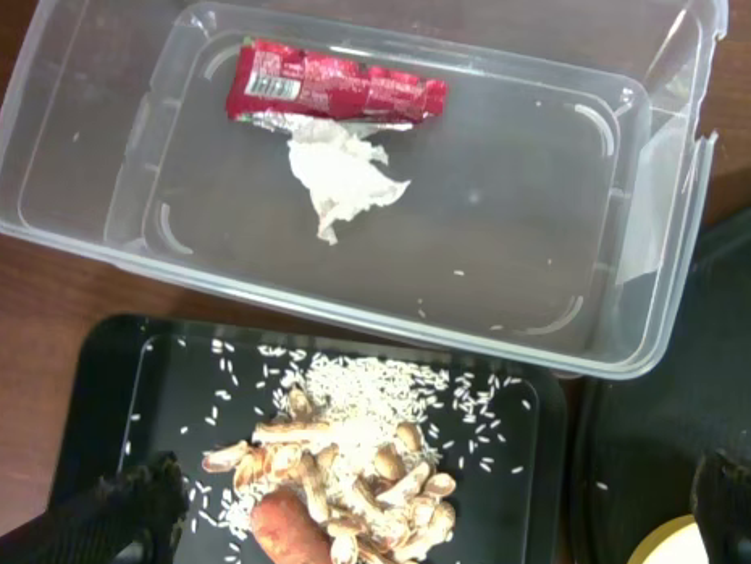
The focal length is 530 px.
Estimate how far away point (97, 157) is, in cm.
31.5
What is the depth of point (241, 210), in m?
0.339
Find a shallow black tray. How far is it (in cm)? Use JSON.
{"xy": [149, 377], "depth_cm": 32.9}
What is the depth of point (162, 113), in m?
0.352
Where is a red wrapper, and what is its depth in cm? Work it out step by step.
Location: (301, 81)
Edge pixels: (235, 79), (445, 82)
Size in the image = √((445 − 235)² + (82 − 79)²) = 210 px
Actual size ≈ 13.7 cm
Depth = focal length × actual size ÷ size in the image = 530 × 13.7 ÷ 210 = 34.6 cm
